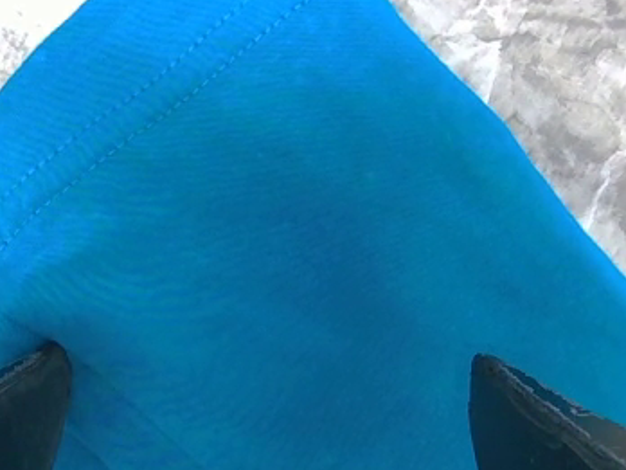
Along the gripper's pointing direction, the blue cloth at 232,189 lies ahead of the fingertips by one inch.
